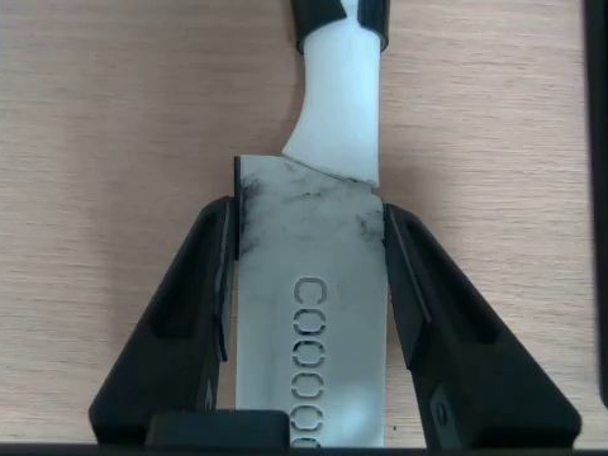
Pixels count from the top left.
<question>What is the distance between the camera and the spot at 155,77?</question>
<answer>approximately 137 mm</answer>
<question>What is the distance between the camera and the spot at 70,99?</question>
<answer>approximately 133 mm</answer>
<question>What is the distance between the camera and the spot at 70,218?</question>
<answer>approximately 129 mm</answer>
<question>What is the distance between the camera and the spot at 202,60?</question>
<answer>approximately 140 mm</answer>
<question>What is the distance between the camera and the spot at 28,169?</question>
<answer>approximately 129 mm</answer>
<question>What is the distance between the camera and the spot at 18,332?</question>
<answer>approximately 123 mm</answer>
